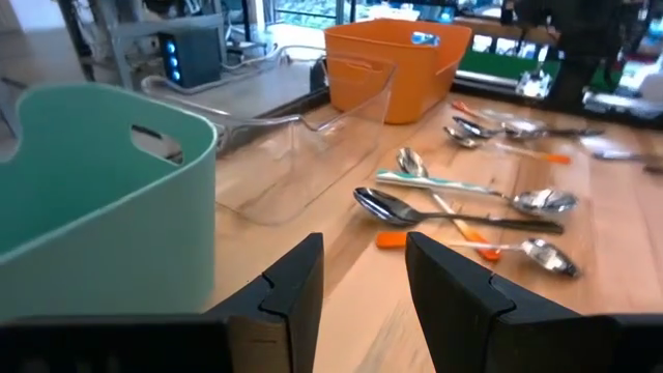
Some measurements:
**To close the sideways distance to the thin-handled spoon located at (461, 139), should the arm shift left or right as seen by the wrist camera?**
right

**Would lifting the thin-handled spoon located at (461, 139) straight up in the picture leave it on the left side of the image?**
no

